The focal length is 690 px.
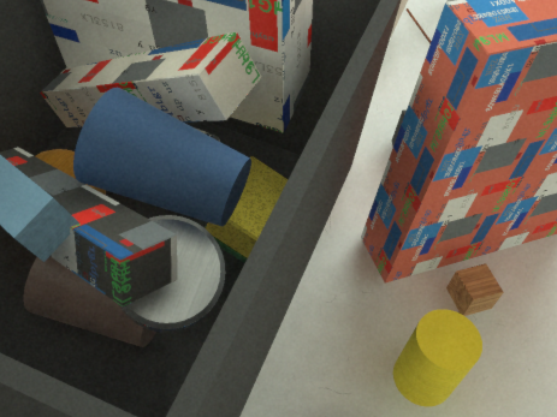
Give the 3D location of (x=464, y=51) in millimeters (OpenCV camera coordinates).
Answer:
(118, -100, 442)

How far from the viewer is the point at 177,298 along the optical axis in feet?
1.63

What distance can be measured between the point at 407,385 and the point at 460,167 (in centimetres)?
18.1

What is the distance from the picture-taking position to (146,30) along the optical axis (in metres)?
0.54

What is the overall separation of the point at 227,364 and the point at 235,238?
21.3 centimetres

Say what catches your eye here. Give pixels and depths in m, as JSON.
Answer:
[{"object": "box", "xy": [163, 81], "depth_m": 0.500}]

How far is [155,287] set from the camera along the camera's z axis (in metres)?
0.44

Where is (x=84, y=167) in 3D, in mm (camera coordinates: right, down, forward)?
(-134, -28, 470)

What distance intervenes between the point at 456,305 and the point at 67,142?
1.348ft

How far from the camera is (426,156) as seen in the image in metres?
0.52

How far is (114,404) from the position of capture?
0.54m

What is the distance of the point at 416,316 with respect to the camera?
62.2 cm

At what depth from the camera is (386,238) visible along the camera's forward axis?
2.009 ft

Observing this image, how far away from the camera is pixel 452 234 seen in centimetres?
60.8
